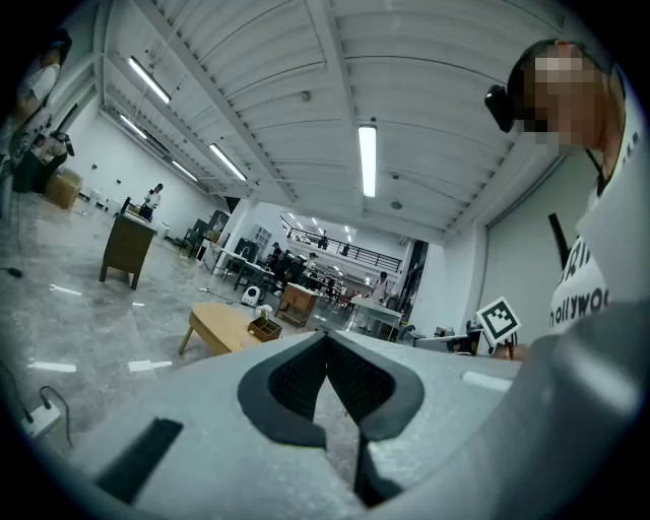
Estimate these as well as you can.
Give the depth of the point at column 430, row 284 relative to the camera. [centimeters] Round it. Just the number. 318
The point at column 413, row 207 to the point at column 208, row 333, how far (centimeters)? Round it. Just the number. 340
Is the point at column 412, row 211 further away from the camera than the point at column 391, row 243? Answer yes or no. no
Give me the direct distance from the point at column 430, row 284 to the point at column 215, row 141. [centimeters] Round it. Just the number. 604
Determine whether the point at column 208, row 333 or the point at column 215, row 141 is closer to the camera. point at column 208, row 333
